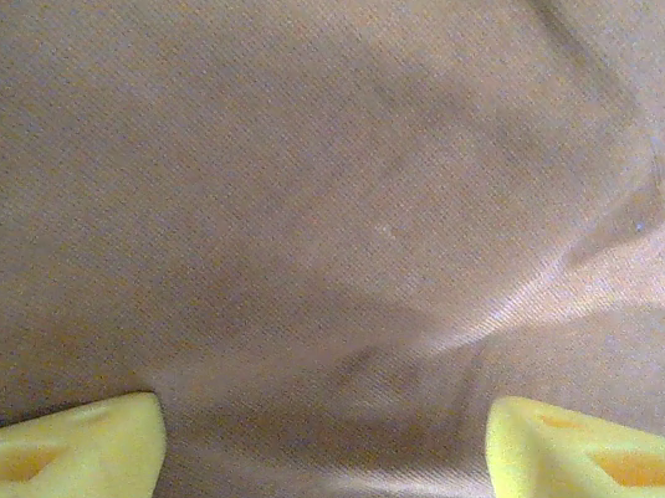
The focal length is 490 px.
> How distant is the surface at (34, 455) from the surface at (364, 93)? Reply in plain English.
Taking depth into account, the surface at (364, 93) and the surface at (34, 455) are 0.081 metres apart.
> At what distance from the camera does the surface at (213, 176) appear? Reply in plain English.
Along the camera's viewing axis, the surface at (213, 176) is 0.085 metres out.
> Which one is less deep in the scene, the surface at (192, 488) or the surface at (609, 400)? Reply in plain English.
Between the surface at (192, 488) and the surface at (609, 400), the one that comes first in depth is the surface at (192, 488).
